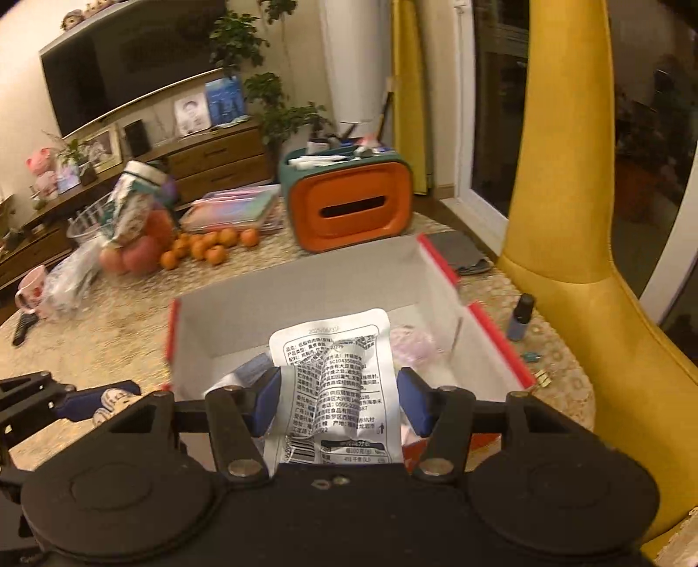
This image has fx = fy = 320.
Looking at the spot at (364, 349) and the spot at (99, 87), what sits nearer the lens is the spot at (364, 349).
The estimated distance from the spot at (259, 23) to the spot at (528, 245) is 169.5 centimetres.
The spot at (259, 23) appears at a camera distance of 119.1 centimetres.
